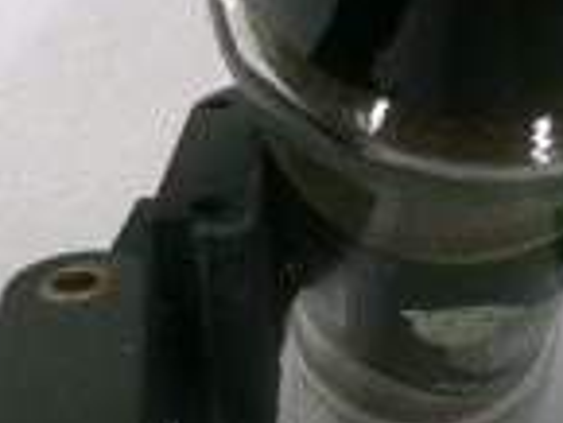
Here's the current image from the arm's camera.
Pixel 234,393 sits 3.0in from the camera.
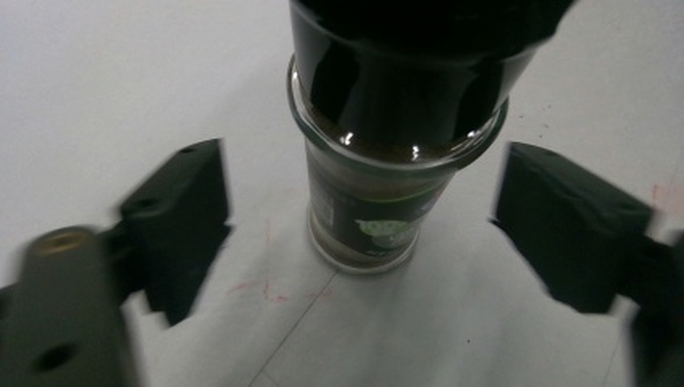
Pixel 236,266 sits 5.0in from the camera.
